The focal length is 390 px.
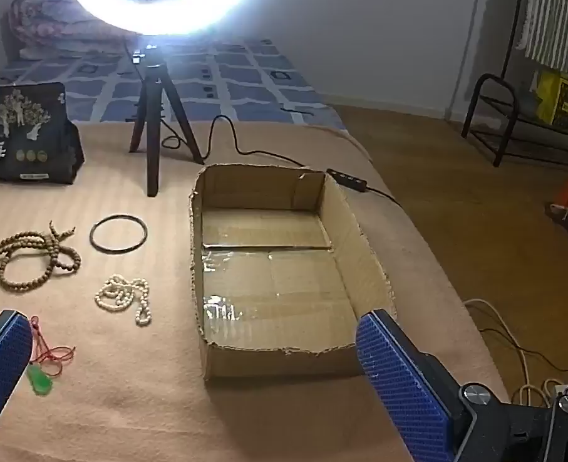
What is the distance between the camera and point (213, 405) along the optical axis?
293 millimetres

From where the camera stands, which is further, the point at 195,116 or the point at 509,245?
the point at 509,245

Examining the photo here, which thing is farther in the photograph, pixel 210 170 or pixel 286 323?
pixel 210 170

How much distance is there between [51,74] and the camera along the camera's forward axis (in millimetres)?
885

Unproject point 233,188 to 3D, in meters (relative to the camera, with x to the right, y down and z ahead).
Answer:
(-0.064, -0.054, 0.481)

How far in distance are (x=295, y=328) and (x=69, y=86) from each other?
0.850 meters

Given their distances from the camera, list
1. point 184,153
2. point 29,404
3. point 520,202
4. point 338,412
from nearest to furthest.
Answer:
point 29,404 → point 338,412 → point 184,153 → point 520,202

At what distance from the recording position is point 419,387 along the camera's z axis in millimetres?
81

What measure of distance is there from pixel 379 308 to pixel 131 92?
2.559 feet

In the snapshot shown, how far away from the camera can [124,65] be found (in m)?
0.998

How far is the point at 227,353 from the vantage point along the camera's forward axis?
0.883ft

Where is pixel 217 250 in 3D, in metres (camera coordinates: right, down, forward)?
(-0.075, 0.022, 0.430)

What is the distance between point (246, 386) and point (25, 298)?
23.6cm

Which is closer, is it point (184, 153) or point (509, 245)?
point (184, 153)

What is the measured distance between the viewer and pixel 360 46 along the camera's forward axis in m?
1.744

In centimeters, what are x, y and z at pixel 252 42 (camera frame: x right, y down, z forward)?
(-10.5, -79.3, 149.1)

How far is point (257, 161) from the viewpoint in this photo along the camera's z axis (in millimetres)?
629

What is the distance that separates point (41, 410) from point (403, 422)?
29.0 cm

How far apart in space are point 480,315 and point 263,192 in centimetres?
72.5

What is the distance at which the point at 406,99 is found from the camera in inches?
78.23

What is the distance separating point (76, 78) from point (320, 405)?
98.6 centimetres

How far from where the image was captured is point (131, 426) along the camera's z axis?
0.851 ft

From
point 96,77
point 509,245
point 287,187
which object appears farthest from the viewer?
point 509,245
